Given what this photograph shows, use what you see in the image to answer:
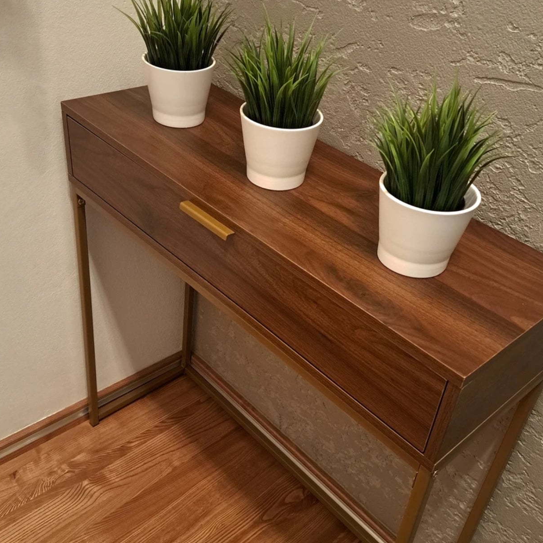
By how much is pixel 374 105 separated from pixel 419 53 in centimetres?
12

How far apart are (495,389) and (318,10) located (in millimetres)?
685

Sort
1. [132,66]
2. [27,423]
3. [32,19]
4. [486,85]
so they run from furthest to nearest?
[27,423] > [132,66] > [32,19] > [486,85]

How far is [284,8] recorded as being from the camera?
1.09m

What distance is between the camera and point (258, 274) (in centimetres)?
83

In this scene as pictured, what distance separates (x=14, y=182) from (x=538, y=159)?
93cm

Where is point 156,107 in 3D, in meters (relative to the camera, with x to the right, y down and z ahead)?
(-0.20, -0.29, 1.06)

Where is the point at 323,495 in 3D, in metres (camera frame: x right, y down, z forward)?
(0.12, 0.52, 1.42)

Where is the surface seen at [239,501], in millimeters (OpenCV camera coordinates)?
(-75, 531, 1412)

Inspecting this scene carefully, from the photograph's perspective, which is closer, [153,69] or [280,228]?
[280,228]

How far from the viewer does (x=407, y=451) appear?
74 centimetres

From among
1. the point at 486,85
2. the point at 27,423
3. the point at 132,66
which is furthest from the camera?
the point at 27,423

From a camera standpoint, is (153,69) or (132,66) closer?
(153,69)

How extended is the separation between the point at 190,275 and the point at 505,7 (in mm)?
589

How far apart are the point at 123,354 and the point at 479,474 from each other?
0.93 m

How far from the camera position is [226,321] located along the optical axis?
154 centimetres

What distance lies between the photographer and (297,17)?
1.07m

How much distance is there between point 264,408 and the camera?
5.04 feet

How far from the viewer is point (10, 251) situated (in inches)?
48.5

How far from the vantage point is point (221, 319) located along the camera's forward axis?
1.55m

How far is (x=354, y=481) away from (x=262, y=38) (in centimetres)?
95

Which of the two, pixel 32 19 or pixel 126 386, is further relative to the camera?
pixel 126 386

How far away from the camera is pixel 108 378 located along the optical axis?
1.60 m
